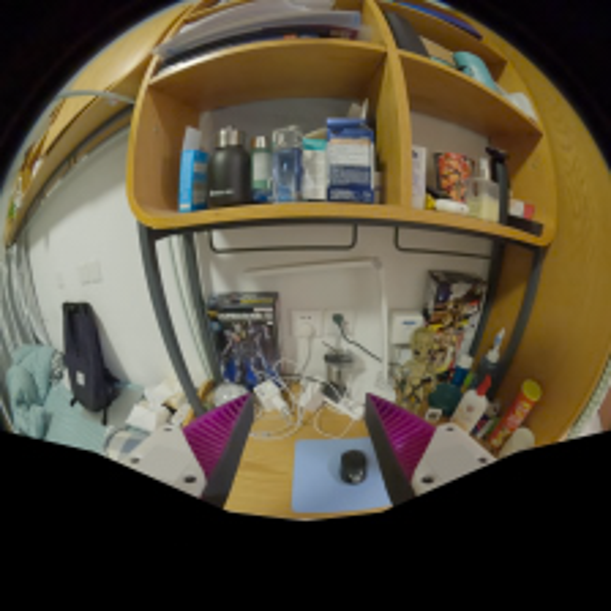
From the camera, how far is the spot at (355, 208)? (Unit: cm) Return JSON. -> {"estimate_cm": 29.1}
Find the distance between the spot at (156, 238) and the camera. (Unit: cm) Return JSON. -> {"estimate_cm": 39.7}
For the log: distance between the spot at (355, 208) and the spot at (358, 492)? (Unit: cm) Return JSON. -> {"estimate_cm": 56.0}
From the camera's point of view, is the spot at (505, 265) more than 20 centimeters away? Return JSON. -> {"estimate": true}
